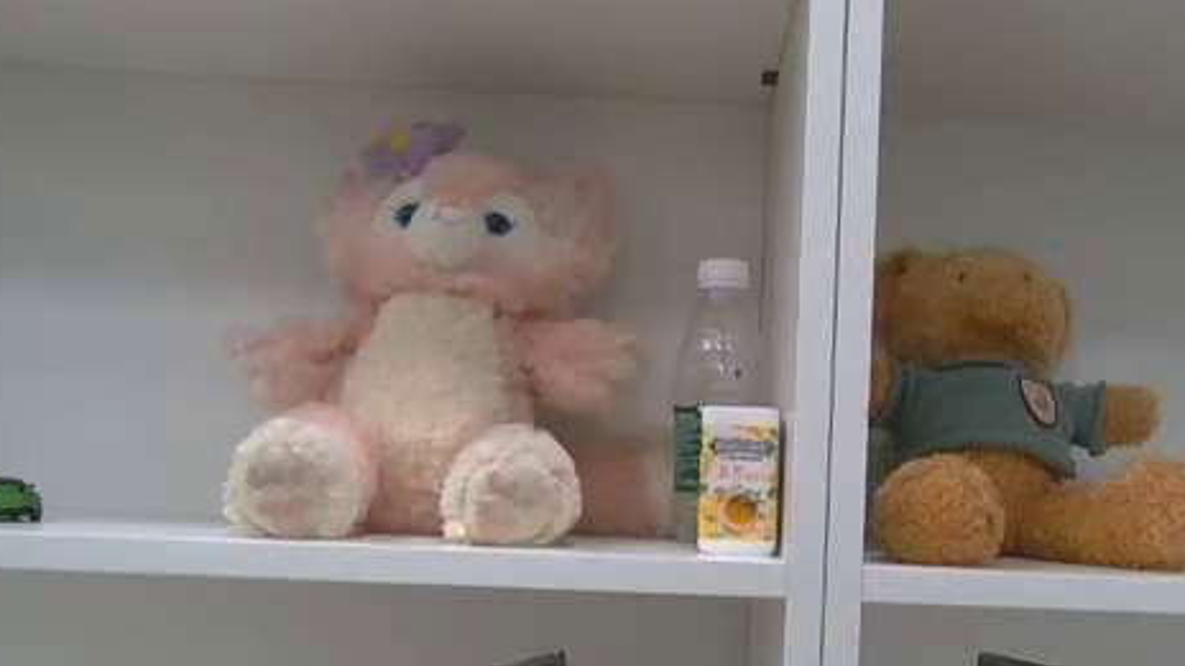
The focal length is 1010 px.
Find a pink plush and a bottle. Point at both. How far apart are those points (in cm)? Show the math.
Pink plush: at (463, 251), depth ≈ 61.0 cm
Bottle: at (718, 366), depth ≈ 61.3 cm
Difference across the image ≈ 17.1 cm
Depth difference = 61.3 - 61.0 = 0.3 cm
Distance = sqrt(difference across the image^2 + depth difference^2) = sqrt(17.1^2 + 0.3^2) = 17.1 cm
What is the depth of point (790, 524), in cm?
50.5
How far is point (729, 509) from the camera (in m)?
0.533
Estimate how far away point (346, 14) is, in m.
0.620
